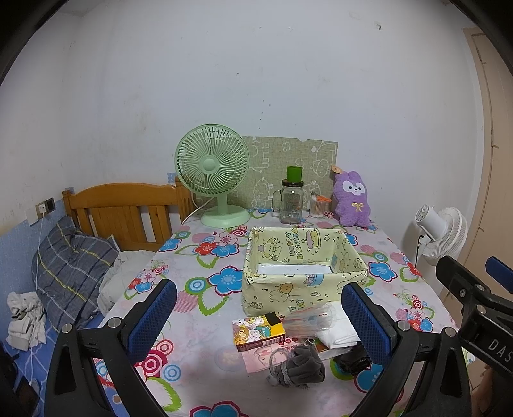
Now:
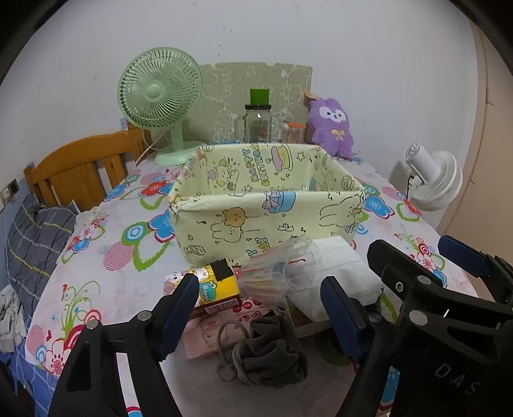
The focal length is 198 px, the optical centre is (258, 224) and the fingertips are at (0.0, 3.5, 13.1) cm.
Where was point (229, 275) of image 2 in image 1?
[278, 322]
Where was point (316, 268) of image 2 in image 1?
[332, 319]
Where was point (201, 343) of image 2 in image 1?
[258, 363]
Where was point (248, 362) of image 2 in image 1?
[291, 371]
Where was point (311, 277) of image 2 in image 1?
[329, 324]
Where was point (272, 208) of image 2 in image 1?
[309, 283]
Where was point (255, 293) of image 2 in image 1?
[294, 333]
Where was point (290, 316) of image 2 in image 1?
[315, 346]
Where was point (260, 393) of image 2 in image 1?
[294, 394]
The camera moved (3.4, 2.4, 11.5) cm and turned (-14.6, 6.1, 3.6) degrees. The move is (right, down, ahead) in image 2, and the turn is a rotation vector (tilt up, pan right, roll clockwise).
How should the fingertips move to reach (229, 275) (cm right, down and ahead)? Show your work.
In image 1: (278, 322)
Lens distortion: too large to triangulate
Depth by eye: about 17.9 cm
Right of the camera: about -2.7 cm
Down from the camera: about 4.8 cm
Offset = (right, down, depth) - fingertips = (-2.7, 4.8, 17.9) - (0.0, 3.5, 13.1) = (-2.7, 1.3, 4.8) cm
Between the fingers? no
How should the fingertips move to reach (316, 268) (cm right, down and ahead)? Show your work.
In image 1: (332, 319)
Lens distortion: too large to triangulate
Depth by eye: about 14.1 cm
Right of the camera: about 4.4 cm
Down from the camera: about 3.3 cm
Offset = (right, down, depth) - fingertips = (4.4, 3.3, 14.1) - (0.0, 3.5, 13.1) = (4.4, -0.2, 1.0) cm
Between the fingers? maybe
